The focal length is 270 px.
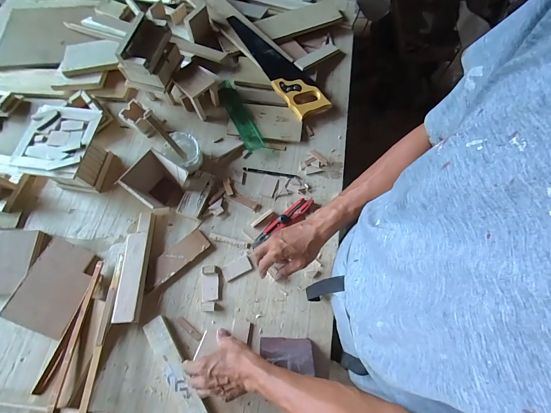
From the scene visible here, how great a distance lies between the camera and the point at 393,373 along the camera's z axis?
0.254m

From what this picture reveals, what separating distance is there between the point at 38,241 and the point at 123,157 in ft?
0.894

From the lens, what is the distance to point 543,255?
0.150m

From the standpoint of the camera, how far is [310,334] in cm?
54.6

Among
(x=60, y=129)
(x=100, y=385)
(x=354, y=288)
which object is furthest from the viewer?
(x=60, y=129)

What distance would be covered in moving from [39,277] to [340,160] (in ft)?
2.389

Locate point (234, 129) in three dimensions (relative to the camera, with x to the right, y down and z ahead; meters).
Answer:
(-0.108, -0.203, 0.719)

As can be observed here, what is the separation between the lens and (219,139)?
0.731 meters

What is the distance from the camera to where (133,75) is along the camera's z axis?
2.234 feet

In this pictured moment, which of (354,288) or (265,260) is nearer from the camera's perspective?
(354,288)

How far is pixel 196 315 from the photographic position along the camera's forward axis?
1.874ft

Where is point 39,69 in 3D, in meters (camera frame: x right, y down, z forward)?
(-0.710, -0.412, 0.826)

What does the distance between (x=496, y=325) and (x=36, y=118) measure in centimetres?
85.8

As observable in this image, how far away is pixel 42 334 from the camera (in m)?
0.558

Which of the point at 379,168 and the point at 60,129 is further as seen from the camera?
the point at 60,129

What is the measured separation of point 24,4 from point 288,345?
1.454 meters

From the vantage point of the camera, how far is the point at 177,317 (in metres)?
0.569

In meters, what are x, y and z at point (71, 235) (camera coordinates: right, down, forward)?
(-0.485, 0.069, 0.653)

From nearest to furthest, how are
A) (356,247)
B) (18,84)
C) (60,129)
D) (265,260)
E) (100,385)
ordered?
(356,247) → (265,260) → (100,385) → (60,129) → (18,84)

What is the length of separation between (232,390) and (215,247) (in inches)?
11.02

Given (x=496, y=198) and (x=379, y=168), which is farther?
(x=379, y=168)

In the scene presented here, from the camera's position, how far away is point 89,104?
73.1 cm

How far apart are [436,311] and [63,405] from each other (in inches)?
26.18
